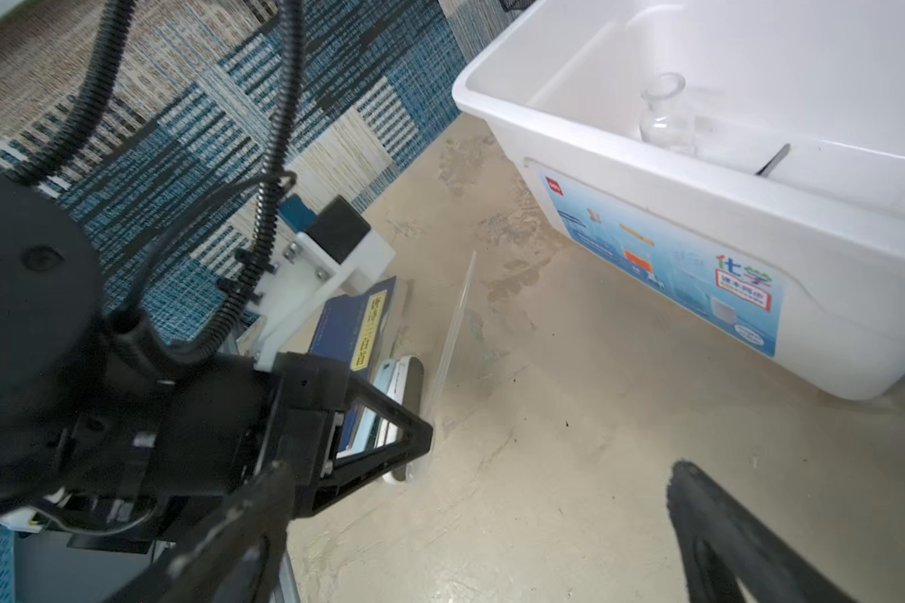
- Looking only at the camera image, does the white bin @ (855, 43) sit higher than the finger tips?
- yes
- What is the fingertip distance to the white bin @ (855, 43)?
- approx. 37 cm
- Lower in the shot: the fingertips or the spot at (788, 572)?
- the spot at (788, 572)
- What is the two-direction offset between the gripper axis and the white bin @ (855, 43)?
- right by 26 cm, up by 10 cm
